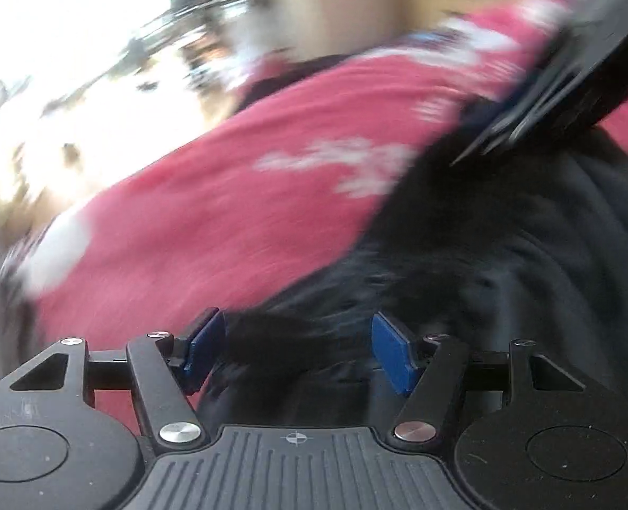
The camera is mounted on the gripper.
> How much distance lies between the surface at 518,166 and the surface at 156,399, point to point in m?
0.240 m.
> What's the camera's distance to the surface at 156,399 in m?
0.071 m.
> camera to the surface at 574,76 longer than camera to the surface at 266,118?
Nope.
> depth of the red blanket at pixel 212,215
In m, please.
0.250 m.
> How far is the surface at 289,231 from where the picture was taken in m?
0.230 m.
